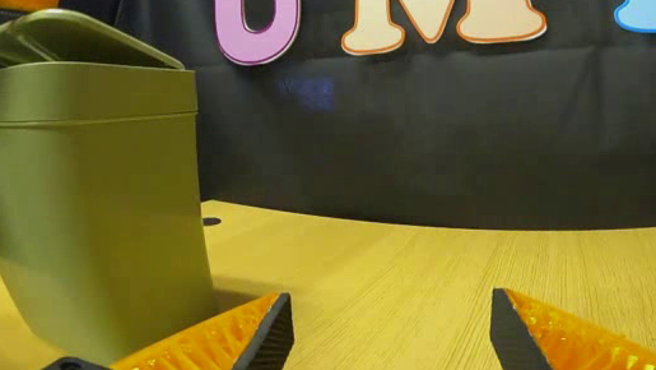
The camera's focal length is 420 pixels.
| the garbage bin at <88, 206> distance from viewpoint (cm) | 26.3 |
| depth reading for the table at <599, 271> (cm) | 43.9 |
| point <497, 259> depth value (cm) | 54.9 |
| farther-by point <606, 40> vs point <156, 149> (cm) | 15.8 |
